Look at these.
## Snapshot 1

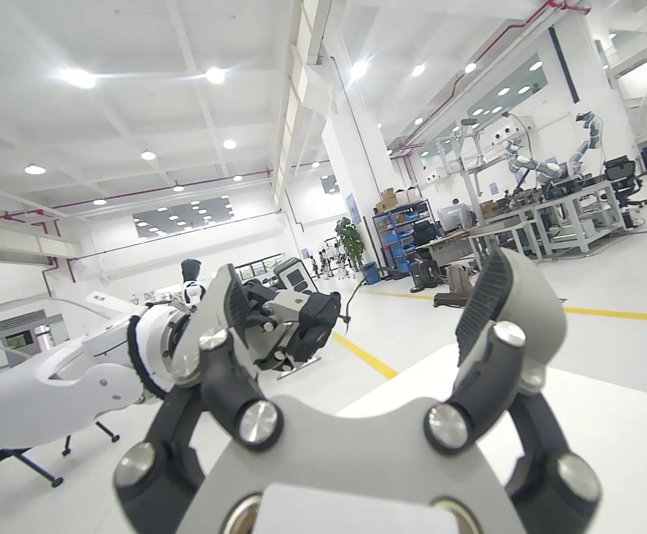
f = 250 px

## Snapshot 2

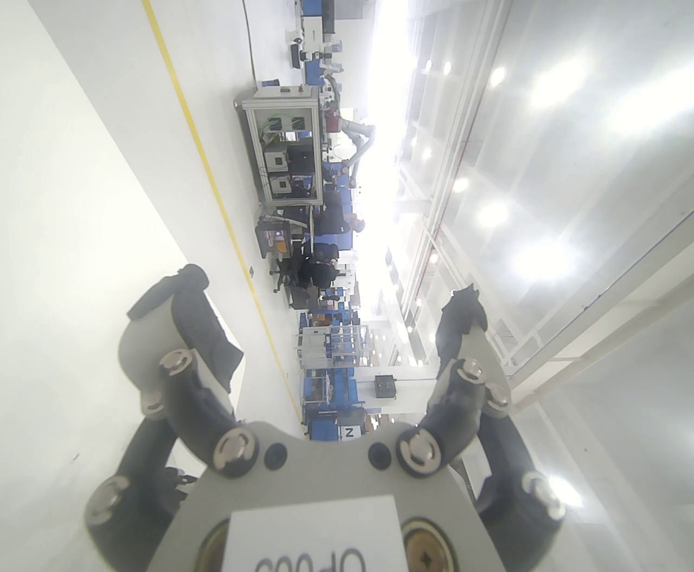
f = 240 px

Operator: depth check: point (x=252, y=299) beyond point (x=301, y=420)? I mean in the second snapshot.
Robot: no
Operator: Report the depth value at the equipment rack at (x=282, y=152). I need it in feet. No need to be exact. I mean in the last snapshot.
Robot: 9 ft
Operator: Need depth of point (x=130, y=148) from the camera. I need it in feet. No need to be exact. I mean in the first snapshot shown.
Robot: 18 ft
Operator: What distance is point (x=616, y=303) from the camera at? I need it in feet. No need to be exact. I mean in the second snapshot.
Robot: 7 ft
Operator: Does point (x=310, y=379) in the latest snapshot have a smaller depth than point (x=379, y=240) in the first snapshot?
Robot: no
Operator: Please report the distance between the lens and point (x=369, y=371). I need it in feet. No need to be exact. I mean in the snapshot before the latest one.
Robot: 7 ft
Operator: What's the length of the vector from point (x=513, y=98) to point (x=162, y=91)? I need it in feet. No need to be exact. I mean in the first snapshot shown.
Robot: 24 ft
